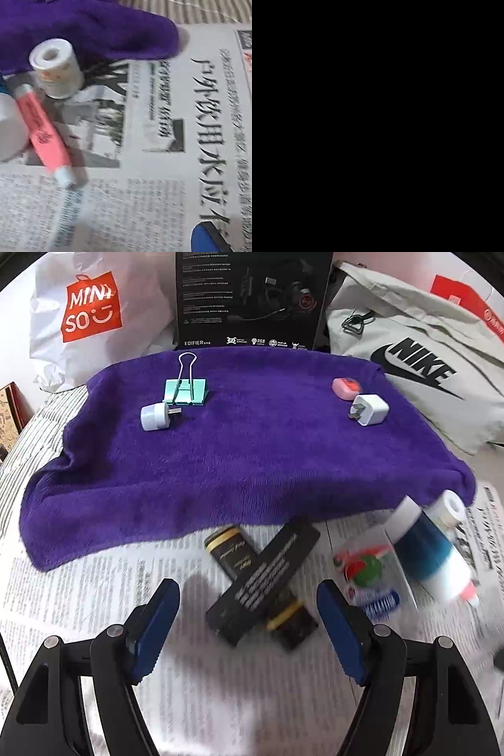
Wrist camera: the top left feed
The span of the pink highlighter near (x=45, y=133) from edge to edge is 0.018 m.
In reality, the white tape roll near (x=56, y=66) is 0.028 m wide.
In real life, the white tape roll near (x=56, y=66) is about 0.042 m long.
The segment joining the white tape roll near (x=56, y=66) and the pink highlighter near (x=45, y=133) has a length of 0.042 m.
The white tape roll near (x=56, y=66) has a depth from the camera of 0.170 m.
